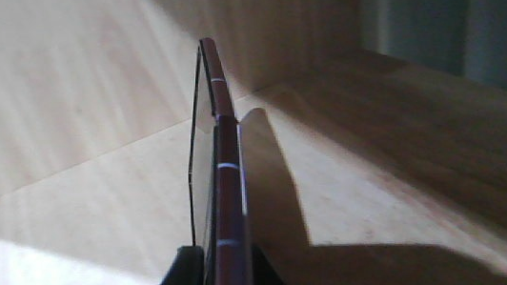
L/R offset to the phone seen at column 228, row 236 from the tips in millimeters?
right: 1 millimeter
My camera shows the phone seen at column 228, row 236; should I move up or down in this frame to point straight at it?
up
